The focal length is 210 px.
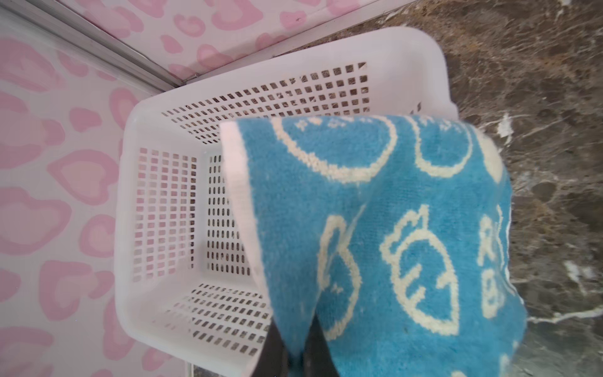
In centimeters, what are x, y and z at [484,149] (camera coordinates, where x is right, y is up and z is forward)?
(8.6, 1.7, 9.6)

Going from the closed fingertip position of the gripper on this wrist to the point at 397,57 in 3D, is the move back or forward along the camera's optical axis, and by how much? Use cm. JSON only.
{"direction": "forward", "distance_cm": 6.3}

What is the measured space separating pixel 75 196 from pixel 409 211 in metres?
0.39

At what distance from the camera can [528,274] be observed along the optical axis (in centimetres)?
19.7

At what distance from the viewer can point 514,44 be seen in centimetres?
21.1

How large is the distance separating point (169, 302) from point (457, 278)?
1.019ft

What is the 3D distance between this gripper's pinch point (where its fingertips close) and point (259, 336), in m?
0.15

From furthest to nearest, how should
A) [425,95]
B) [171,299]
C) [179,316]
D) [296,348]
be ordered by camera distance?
[171,299] > [179,316] > [425,95] > [296,348]

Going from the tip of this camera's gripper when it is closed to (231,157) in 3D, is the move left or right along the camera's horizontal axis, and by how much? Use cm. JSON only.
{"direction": "left", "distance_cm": 2.0}

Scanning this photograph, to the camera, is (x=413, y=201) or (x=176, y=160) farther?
(x=176, y=160)

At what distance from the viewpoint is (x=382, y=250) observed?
10.5 cm

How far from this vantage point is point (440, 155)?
96mm

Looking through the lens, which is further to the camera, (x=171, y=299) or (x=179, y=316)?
(x=171, y=299)

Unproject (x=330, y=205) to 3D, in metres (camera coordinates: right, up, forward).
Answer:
(0.013, -0.006, 0.077)

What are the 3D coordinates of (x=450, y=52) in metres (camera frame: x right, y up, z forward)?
(0.173, 0.139, 0.232)

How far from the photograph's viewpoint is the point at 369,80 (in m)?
0.19

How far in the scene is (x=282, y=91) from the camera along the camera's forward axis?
0.21 meters

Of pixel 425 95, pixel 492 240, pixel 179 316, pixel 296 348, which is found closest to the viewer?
pixel 296 348

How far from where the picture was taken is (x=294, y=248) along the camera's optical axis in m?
0.07

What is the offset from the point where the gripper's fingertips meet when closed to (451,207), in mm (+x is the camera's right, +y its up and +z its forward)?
(76, 42, 6)

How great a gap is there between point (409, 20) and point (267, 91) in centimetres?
19.2

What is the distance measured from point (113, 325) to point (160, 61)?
393mm

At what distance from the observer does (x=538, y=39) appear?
0.20 meters

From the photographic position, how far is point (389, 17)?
0.26m

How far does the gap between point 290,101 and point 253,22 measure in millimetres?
162

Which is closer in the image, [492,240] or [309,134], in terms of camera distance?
[309,134]

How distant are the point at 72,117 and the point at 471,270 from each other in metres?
0.44
